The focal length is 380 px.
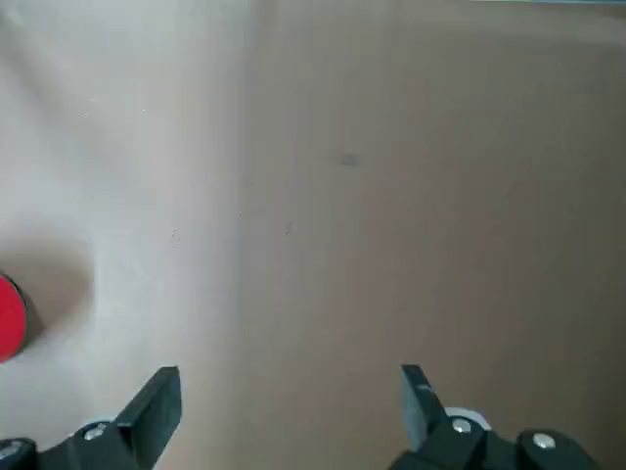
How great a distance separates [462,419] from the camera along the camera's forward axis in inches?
3.95

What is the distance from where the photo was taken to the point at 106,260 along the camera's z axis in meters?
0.648

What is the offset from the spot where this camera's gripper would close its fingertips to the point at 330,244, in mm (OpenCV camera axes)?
(35, -42, 479)

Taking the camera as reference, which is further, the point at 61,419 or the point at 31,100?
the point at 61,419

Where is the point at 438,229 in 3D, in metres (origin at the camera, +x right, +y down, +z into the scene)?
(0.206, -0.012, 0.627)

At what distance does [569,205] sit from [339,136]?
1.294 ft

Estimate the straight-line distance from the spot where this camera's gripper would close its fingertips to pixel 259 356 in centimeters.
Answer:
53.1

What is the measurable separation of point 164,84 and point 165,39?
71 millimetres

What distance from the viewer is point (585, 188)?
615 mm

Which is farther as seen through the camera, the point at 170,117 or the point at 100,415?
the point at 100,415

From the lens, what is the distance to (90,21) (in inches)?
24.03

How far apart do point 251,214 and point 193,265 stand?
134mm

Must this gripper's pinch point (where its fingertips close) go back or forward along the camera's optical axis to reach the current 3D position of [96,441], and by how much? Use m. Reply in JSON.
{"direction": "back", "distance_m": 0.061}

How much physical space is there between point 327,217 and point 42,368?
57.3cm

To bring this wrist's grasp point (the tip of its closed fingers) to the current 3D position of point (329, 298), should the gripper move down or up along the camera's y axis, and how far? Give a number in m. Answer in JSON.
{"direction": "down", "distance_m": 0.050}

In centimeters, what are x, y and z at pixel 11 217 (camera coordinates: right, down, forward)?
(-52.0, -3.2, 64.4)

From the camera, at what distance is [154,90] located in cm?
61.8

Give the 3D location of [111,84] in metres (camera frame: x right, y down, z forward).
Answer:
(-0.333, -0.250, 0.619)

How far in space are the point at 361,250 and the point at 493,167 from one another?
0.253 meters

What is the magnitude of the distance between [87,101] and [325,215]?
0.437 meters

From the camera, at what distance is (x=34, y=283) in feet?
2.147

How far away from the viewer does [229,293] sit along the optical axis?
0.647 m

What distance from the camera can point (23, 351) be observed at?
668mm

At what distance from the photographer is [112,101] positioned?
2.039 feet
